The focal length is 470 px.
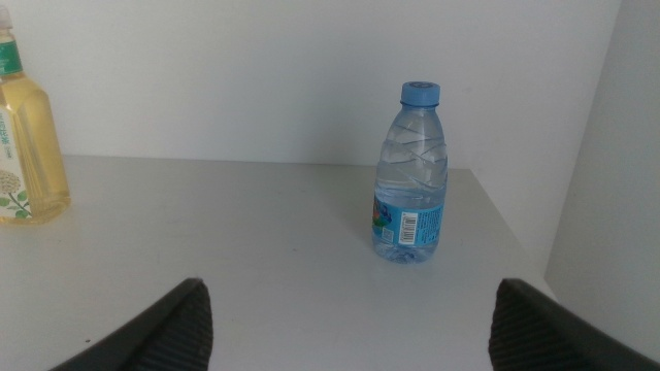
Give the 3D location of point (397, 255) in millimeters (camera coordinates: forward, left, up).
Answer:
(440, -64, -66)

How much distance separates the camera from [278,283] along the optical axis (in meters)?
0.418

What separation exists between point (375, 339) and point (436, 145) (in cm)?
16.9

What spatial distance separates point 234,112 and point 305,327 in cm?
34.9

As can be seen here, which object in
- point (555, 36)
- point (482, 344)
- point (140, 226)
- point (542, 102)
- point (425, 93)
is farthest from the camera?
point (542, 102)

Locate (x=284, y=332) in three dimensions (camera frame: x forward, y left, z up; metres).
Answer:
(0.363, 0.036, -0.114)

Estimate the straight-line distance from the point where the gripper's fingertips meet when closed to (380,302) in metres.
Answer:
0.293

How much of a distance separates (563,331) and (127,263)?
0.416 m

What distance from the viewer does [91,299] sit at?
1.262ft

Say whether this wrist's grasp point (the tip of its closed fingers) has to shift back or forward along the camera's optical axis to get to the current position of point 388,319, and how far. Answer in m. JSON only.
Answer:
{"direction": "forward", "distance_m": 0.262}

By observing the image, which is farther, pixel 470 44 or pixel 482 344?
pixel 470 44

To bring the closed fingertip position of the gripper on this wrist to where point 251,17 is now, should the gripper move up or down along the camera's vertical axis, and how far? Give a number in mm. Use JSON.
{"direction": "up", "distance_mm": 236}

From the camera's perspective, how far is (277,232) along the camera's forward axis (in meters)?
0.497

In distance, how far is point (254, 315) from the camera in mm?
379

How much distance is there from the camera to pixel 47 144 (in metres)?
0.473

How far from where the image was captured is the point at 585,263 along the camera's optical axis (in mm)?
635

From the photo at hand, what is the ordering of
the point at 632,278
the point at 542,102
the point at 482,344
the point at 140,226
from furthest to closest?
the point at 542,102 > the point at 632,278 > the point at 140,226 > the point at 482,344

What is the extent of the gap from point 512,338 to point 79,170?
62.1 cm

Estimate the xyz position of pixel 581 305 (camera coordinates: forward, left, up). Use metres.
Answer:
(0.642, -0.344, -0.165)

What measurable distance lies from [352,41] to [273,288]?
0.330 meters

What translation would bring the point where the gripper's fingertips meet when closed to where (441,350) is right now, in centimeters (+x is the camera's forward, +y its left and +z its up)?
(23.2, -7.7, -9.2)

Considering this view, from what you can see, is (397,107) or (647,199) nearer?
(647,199)

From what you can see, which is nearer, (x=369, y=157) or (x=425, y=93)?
(x=425, y=93)

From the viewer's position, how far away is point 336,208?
0.555 meters

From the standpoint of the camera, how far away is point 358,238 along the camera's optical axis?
494 mm

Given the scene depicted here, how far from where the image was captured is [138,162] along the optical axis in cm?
64.2
